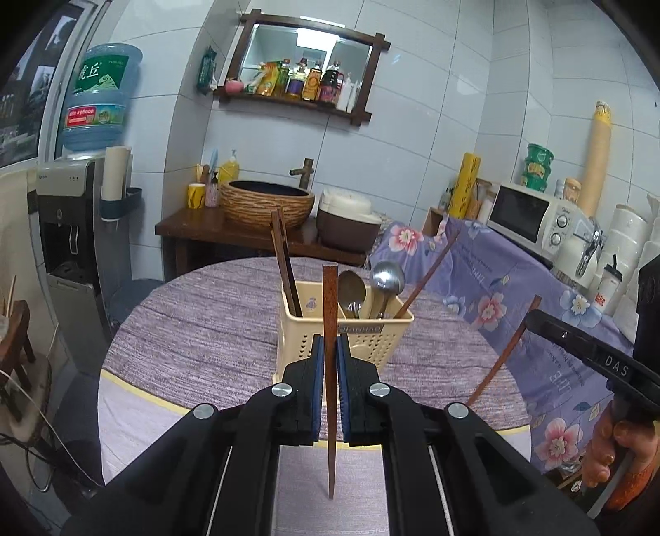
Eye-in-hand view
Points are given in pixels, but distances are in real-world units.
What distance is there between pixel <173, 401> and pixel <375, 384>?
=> Approx. 30.0 cm.
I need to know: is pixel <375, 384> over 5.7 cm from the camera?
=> Yep.
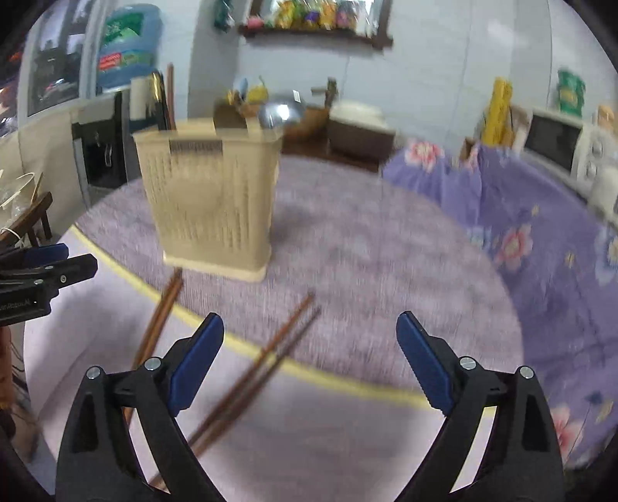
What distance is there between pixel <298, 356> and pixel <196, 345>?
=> Approx. 12.8 cm.
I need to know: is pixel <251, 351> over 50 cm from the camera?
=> Nope.
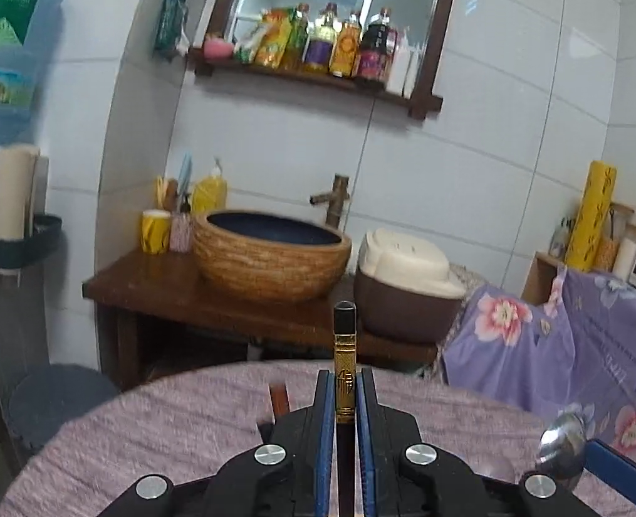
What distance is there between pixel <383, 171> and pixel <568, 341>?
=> Approx. 73.7 cm.
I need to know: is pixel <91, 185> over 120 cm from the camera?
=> Nope.
